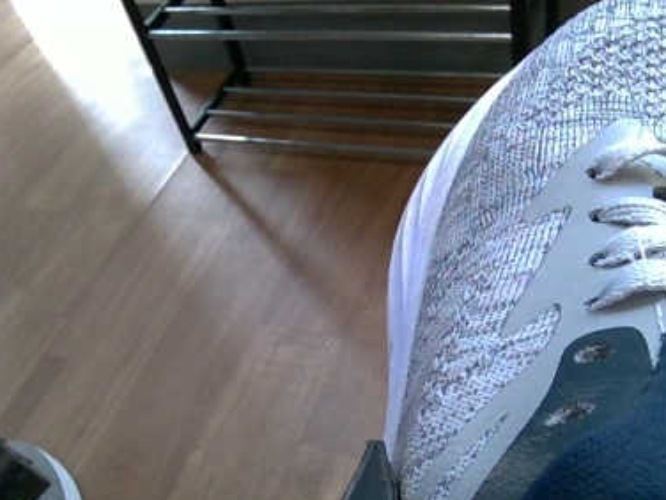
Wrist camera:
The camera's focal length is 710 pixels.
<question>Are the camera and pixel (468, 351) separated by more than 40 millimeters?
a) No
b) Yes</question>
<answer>b</answer>
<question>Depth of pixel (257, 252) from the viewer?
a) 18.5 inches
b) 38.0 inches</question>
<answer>b</answer>
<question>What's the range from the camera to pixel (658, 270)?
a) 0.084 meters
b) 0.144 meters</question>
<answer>a</answer>
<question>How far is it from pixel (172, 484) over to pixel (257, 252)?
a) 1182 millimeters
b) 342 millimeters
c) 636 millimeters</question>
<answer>b</answer>
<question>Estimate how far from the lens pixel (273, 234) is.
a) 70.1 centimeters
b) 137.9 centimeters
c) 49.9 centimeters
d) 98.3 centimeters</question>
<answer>d</answer>
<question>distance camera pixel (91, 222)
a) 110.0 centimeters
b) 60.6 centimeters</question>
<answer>a</answer>
